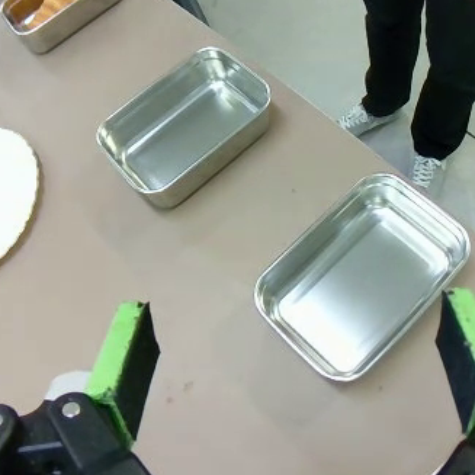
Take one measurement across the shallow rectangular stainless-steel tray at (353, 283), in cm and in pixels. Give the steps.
True span ≈ 18.7 cm
Edges: (291, 345), (432, 205)
Apparent span = √((432 − 291)² + (345 − 205)²) = 199 px
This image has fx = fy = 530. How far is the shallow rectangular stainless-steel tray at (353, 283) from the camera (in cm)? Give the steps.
Distance from the camera = focal length × true span / apparent span = 530 × 18.7 / 199 = 49.8 cm
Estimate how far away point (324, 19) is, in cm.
196.5
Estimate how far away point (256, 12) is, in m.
2.04
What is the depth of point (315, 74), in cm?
183.4
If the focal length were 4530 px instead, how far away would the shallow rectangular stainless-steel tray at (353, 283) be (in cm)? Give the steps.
Distance from the camera = focal length × true span / apparent span = 4530 × 18.7 / 199 = 425.7 cm
